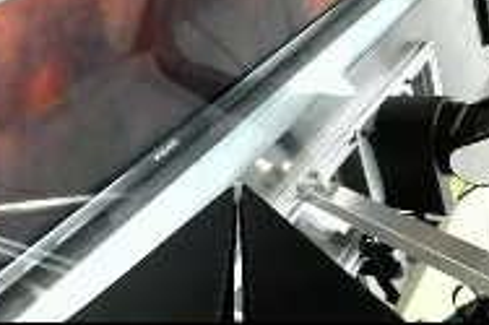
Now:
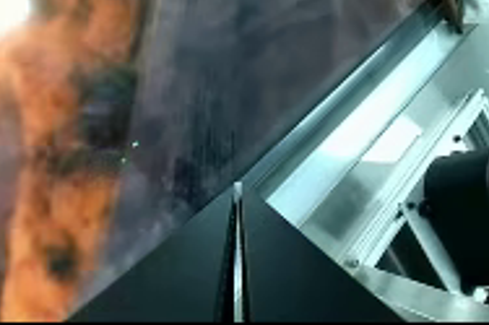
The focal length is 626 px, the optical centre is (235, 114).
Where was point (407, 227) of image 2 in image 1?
[356, 151]
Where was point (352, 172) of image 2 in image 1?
[322, 96]
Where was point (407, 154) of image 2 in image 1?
[365, 88]
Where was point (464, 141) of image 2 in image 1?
[410, 85]
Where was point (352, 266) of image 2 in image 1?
[312, 177]
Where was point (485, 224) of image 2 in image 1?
[421, 160]
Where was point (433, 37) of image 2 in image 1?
out of view
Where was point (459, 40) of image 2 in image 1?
out of view
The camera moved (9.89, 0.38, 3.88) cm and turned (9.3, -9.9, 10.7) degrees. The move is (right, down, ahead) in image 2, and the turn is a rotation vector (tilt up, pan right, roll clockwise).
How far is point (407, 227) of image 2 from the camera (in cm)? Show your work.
Match in image 1: (356, 151)
Lens distortion: small
Without the rotation = (356, 151) rotated by (-9.3, 9.9, -10.7) degrees = (492, 223)
Disparity in x = 492 − 407 = 85 px
Pixels from centre = 492 − 235 = 257 px
Depth = (focal length × move right − pixels from centre × move ahead) / disparity = (626 × 9.89 − 257 × 3.88) / 85 = (6191.14 − 997.16) / 85 = 5193.98 / 85 = 61.1 cm
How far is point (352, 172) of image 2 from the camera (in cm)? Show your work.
Match in image 1: (322, 96)
Lens distortion: small
Without the rotation = (322, 96) rotated by (-9.3, 9.9, -10.7) degrees = (441, 172)
Disparity in x = 441 − 352 = 89 px
Pixels from centre = 441 − 235 = 206 px
Depth = (focal length × move right − pixels from centre × move ahead) / disparity = (626 × 9.89 − 206 × 3.88) / 89 = (6191.14 − 799.28) / 89 = 5391.86 / 89 = 60.6 cm
